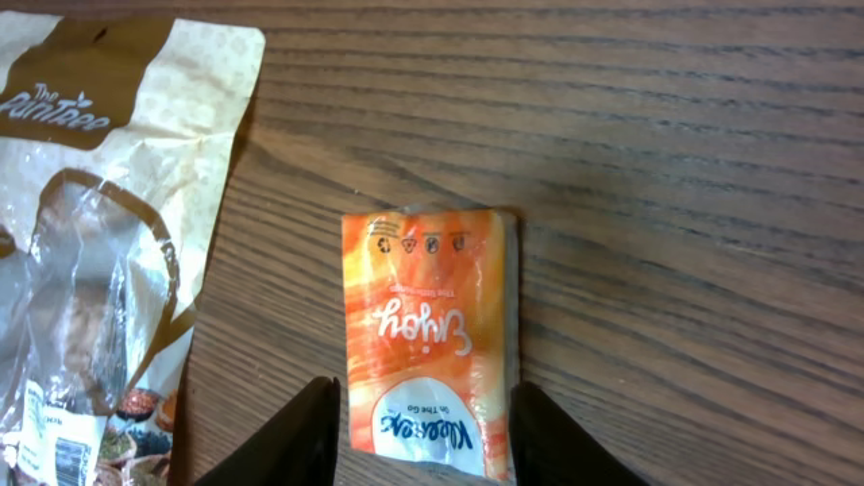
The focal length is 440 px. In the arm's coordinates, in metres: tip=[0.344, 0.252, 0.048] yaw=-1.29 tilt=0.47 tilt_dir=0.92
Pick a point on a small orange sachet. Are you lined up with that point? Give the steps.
Small orange sachet: pixel (427, 262)
Spot straight below the gripper: (454, 365)
Gap right in the image ≈ -0.009 m
Gap up in the image ≈ 0.027 m
Image right, in the arm's axes = (cos(yaw), sin(yaw)) = (cos(-1.29), sin(-1.29)) = (0.277, -0.961)
Image up, in the arm's axes = (-sin(yaw), cos(yaw)) = (0.961, 0.277)
Move = gap right × image right + gap up × image up = -0.009 × (0.277, -0.961) + 0.027 × (0.961, 0.277) = (0.023, 0.016) m
New position = tip + move = (0.344, 0.252) + (0.023, 0.016) = (0.367, 0.268) m
Length of the move = √(0.023² + 0.016²) = 0.028 m
Lined up (within 0.02 m)? 0.028 ≥ 0.02, so no
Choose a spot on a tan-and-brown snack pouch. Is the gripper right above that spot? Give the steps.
Tan-and-brown snack pouch: pixel (127, 88)
Spot straight below the gripper: (454, 365)
Gap right in the image ≈ -0.136 m
Gap up in the image ≈ 0.090 m
Image right, in the arm's axes = (cos(yaw), sin(yaw)) = (cos(-1.29), sin(-1.29)) = (0.277, -0.961)
Image up, in the arm's axes = (-sin(yaw), cos(yaw)) = (0.961, 0.277)
Move = gap right × image right + gap up × image up = -0.136 × (0.277, -0.961) + 0.090 × (0.961, 0.277) = (0.049, 0.156) m
New position = tip + move = (0.344, 0.252) + (0.049, 0.156) = (0.393, 0.408) m
Length of the move = √(0.049² + 0.156²) = 0.164 m
Lined up (within 0.02 m)? 0.164 ≥ 0.02, so no
